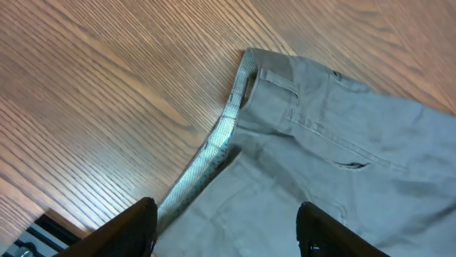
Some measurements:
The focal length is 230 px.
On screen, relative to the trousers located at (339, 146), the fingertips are lower.
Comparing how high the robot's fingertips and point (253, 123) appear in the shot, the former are lower.
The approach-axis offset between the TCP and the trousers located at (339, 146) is 200 millimeters.
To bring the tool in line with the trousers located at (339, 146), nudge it right.
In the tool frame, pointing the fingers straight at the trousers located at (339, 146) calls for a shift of 150 millimeters to the right and 87 millimeters down.
